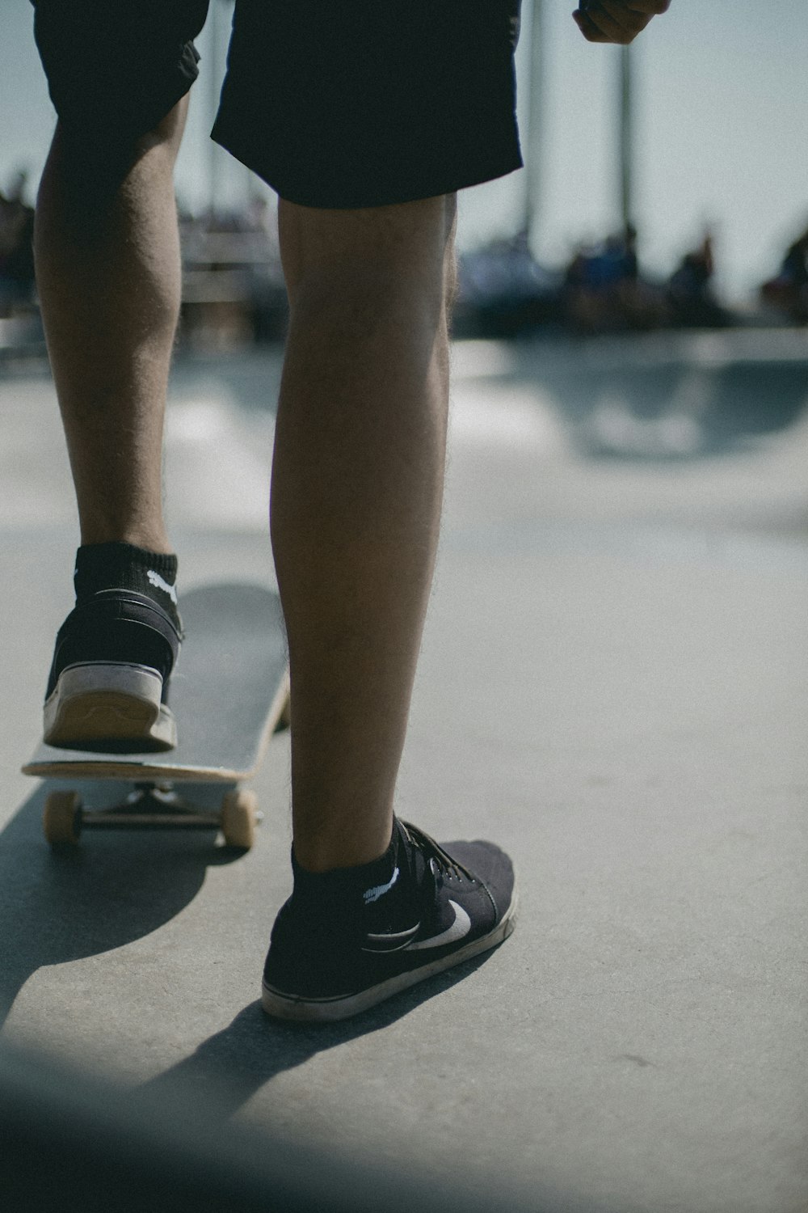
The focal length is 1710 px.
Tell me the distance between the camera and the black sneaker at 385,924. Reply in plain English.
The image puts the black sneaker at 385,924 at a depth of 4.4 feet.
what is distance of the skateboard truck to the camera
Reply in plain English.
The camera is separated from the skateboard truck by 5.7 feet.
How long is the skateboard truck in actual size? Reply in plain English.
In real life, the skateboard truck is about 0.7 feet long.
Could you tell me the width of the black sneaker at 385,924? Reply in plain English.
The real width of the black sneaker at 385,924 is roughly 0.3 feet.
